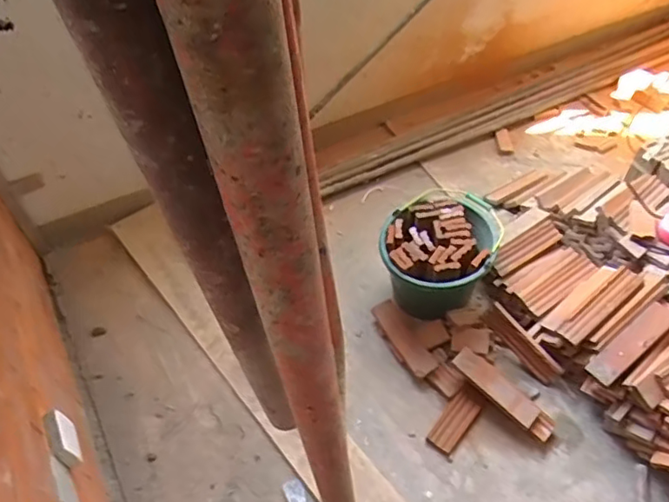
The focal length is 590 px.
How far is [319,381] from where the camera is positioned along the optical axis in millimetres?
427

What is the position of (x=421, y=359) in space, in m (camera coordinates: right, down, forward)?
(0.221, 0.274, 1.482)

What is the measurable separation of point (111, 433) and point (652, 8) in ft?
7.965

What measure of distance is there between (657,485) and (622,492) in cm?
7.6

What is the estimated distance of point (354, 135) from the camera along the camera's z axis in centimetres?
192.1

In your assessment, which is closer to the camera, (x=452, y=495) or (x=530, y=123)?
(x=452, y=495)

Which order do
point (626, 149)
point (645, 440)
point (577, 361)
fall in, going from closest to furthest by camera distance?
point (645, 440), point (577, 361), point (626, 149)

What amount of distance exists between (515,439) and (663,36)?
177.0 centimetres

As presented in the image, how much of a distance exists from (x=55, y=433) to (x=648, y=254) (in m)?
1.400

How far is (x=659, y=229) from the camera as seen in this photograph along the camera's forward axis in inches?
58.77

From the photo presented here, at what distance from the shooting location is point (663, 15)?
93.29 inches

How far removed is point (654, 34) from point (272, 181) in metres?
2.558

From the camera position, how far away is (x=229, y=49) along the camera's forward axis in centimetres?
20.1

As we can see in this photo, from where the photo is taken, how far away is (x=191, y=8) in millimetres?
189

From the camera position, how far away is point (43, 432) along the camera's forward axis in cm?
102.8

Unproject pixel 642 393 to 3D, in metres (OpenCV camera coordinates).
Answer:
(0.673, 0.312, 1.279)

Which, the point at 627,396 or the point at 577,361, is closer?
the point at 627,396

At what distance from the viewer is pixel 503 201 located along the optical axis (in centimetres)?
183.4

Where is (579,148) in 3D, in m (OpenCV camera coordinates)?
(0.823, -0.346, 1.968)

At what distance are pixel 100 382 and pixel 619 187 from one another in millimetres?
1475

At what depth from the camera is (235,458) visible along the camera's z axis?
4.466 ft

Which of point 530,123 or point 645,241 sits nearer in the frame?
point 645,241

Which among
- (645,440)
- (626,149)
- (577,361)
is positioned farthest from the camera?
(626,149)
